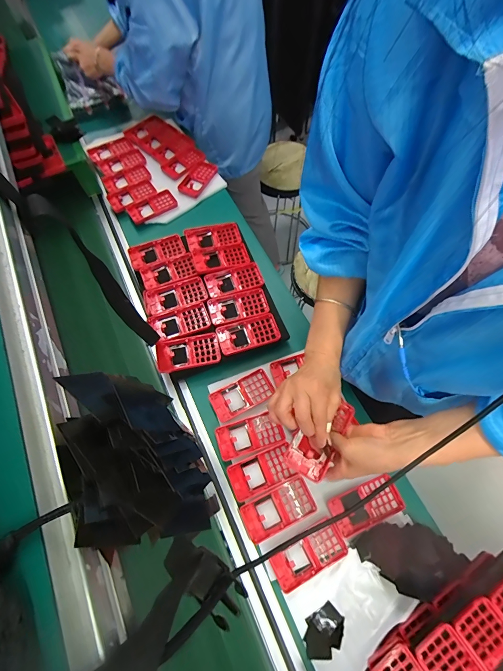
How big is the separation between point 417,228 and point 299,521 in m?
0.49

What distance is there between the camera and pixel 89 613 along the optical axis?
14.0 centimetres

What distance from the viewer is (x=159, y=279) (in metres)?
0.72

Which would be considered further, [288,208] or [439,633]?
[288,208]

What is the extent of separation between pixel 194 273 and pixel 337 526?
57.0 cm

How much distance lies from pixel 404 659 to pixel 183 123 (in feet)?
4.33

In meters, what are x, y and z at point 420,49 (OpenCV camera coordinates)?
(0.112, -0.190, 0.212)

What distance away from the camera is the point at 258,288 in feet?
2.32

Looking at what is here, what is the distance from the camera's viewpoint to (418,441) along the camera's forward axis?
0.40 m

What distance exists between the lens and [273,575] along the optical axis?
1.722ft

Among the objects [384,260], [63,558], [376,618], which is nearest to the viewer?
[63,558]

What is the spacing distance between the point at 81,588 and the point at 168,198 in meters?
0.89

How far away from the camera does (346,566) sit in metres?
0.54

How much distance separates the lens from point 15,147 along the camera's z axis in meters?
0.73

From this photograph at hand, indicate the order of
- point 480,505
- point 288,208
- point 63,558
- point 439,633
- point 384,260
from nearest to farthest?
point 63,558
point 384,260
point 439,633
point 480,505
point 288,208

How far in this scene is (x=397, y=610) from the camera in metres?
0.51

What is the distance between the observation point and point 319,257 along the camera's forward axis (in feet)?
1.49

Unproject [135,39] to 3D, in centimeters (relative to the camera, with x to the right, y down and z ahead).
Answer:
(-27.9, -71.5, 77.5)

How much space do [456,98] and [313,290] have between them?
85.9 cm

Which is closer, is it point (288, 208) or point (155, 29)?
point (155, 29)

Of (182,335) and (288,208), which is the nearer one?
(182,335)

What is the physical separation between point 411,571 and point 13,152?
1.12m

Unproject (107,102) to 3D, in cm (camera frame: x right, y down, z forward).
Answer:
(-48.9, -79.1, 108.9)
